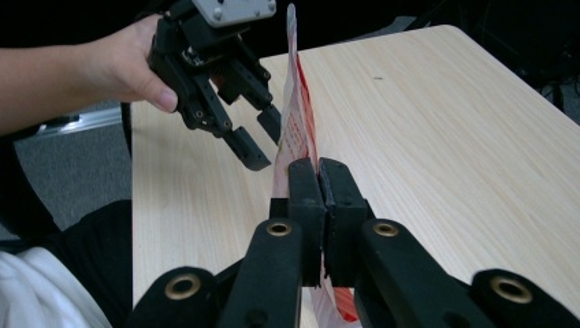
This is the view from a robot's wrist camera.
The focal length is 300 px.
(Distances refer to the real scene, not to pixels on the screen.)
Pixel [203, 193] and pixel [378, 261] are thirty-one centimetres apart.
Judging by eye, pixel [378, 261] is six centimetres from the camera.
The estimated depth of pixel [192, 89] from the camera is twenty-three centimetres.
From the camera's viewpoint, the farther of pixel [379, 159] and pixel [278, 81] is pixel [278, 81].
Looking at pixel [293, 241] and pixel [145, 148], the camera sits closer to pixel [293, 241].
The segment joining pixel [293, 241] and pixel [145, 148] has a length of thirty-eight centimetres.
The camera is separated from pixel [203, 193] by thirty-five centimetres.
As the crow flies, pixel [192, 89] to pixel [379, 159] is twenty-five centimetres.
